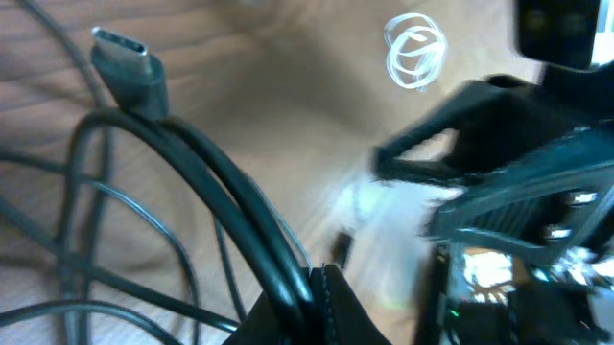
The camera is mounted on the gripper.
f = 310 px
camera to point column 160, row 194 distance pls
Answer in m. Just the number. 0.190
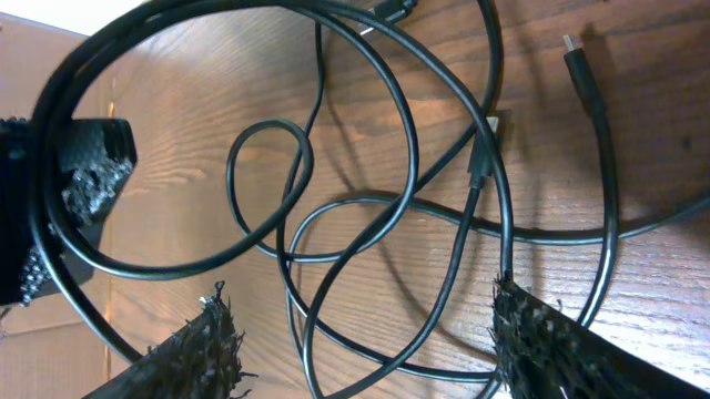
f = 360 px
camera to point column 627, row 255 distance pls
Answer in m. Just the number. 0.131
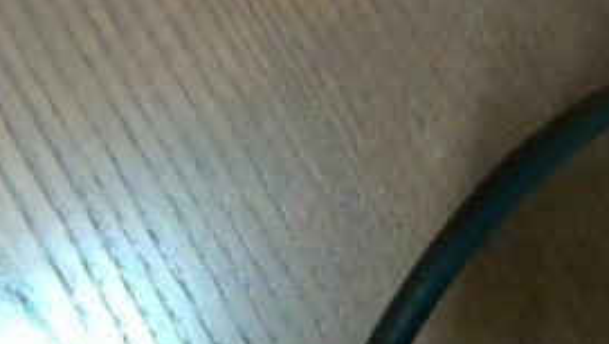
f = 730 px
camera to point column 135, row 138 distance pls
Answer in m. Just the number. 0.183
